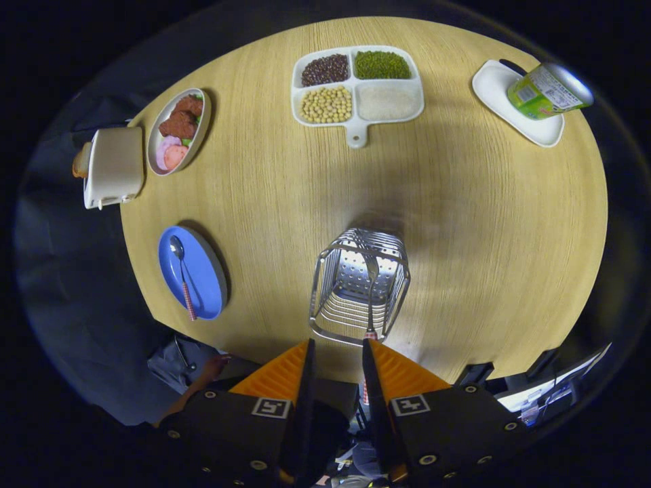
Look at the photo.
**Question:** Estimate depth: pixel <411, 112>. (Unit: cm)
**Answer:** about 19 centimeters

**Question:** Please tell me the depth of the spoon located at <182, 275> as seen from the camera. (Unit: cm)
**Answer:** about 41 centimeters

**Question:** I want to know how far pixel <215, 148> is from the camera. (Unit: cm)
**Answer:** about 30 centimeters

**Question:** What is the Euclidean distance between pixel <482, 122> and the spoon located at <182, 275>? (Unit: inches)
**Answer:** about 23 inches

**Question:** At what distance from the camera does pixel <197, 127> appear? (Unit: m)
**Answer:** about 0.28 meters

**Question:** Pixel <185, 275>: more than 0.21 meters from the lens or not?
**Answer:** yes

